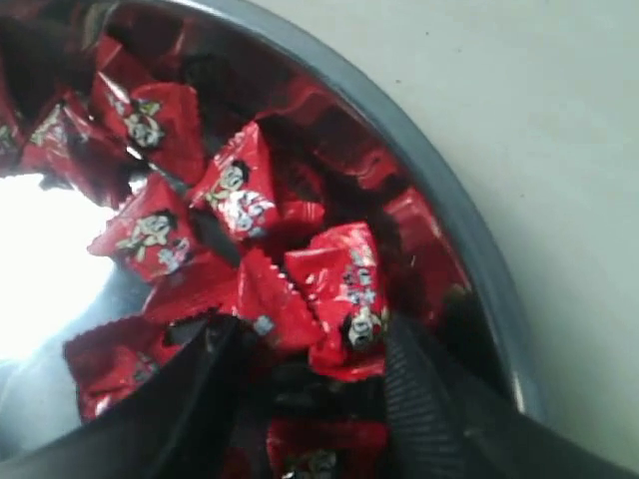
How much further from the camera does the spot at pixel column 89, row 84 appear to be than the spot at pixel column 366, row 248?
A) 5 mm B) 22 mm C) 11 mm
B
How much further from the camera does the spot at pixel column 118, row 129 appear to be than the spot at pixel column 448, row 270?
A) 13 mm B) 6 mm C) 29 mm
C
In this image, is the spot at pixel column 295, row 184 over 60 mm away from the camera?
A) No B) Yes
B
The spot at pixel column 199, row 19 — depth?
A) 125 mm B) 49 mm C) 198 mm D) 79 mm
A
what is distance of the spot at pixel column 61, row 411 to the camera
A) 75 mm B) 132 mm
B
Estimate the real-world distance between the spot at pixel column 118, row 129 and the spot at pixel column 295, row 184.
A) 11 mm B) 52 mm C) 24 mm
B
